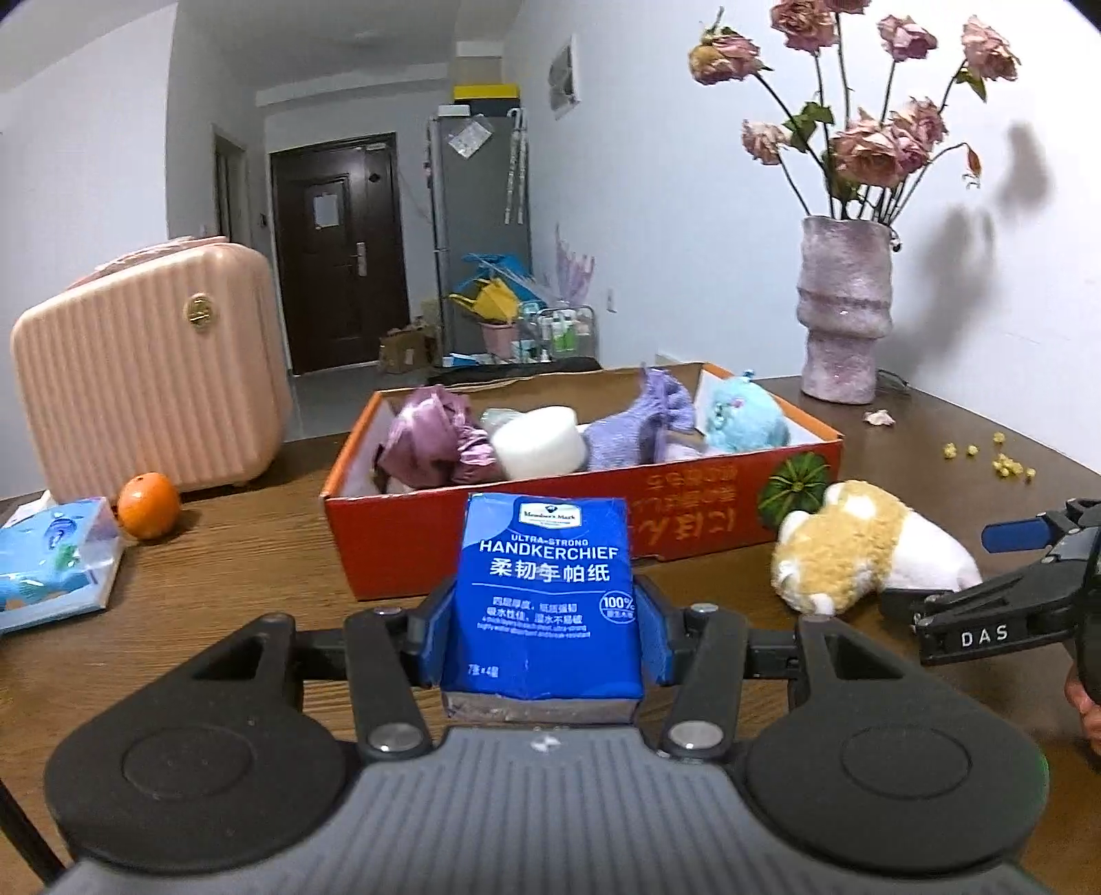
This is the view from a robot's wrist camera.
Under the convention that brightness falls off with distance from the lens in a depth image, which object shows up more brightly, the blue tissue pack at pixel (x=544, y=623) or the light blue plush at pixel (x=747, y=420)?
The blue tissue pack.
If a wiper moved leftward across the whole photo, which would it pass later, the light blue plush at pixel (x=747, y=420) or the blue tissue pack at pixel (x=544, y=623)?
The blue tissue pack.
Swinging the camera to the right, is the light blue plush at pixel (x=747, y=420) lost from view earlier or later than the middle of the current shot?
Later.
